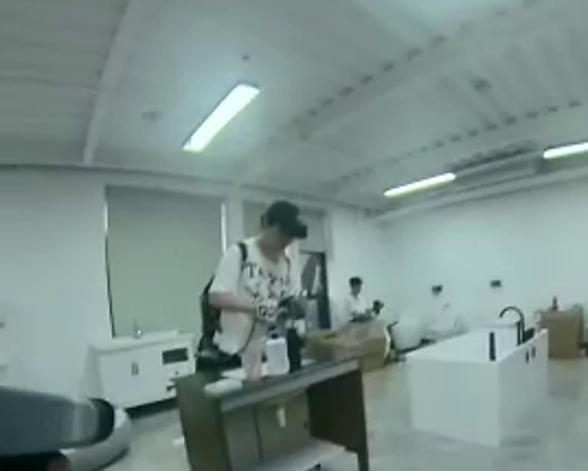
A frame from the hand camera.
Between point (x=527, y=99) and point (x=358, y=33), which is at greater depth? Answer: Point (x=527, y=99) lies farther out.
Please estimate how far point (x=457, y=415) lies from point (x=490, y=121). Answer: Roughly 10.3 feet.
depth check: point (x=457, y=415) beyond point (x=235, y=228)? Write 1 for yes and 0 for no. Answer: 0
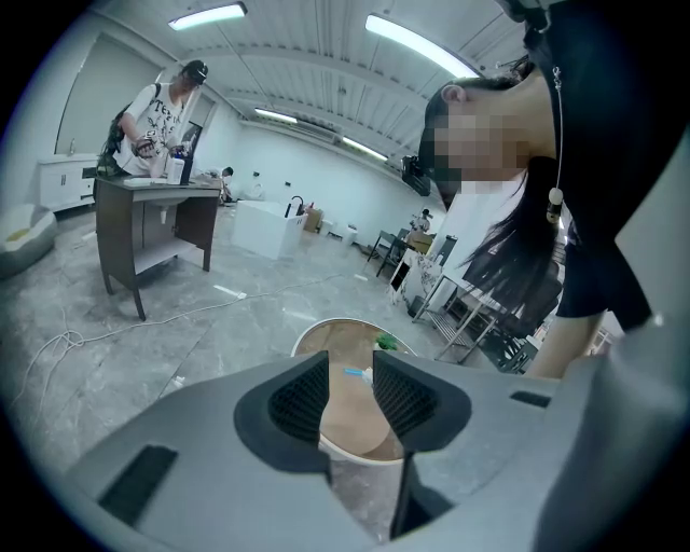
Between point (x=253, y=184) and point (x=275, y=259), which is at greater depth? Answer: Point (x=253, y=184) lies farther out.
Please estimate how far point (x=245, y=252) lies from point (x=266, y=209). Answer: Roughly 2.0 feet.
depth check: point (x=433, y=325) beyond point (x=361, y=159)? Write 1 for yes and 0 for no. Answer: 0
